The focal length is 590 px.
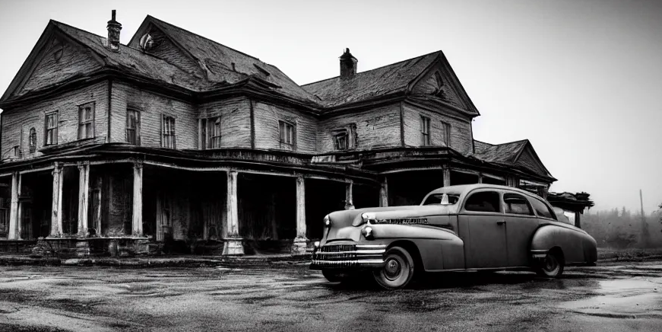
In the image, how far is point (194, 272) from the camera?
13242mm

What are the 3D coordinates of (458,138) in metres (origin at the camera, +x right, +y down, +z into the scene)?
(7.00, -1.52, 32.38)

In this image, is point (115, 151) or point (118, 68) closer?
point (115, 151)

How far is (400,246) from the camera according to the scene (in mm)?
8625

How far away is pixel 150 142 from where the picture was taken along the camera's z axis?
24162 millimetres

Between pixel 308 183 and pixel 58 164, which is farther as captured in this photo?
pixel 308 183

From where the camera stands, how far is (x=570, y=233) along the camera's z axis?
1056 centimetres

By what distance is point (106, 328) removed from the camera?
5.17 m

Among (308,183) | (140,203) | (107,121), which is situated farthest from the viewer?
(308,183)

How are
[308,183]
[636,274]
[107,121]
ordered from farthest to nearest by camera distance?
[308,183] > [107,121] > [636,274]

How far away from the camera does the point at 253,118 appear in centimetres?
2582

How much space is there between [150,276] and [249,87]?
14.8 meters

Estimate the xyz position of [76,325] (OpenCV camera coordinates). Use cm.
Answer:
(-229, 143, 532)

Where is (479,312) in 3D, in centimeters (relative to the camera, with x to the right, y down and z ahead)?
(152, 149, 601)

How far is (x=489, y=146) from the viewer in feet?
117

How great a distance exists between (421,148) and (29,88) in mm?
17790

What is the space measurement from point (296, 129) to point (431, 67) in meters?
7.79

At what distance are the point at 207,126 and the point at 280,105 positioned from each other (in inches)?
139

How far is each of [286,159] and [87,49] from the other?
30.7ft

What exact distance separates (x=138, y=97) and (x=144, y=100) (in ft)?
0.89

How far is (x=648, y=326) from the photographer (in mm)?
5202

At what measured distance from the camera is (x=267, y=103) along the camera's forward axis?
2682 cm
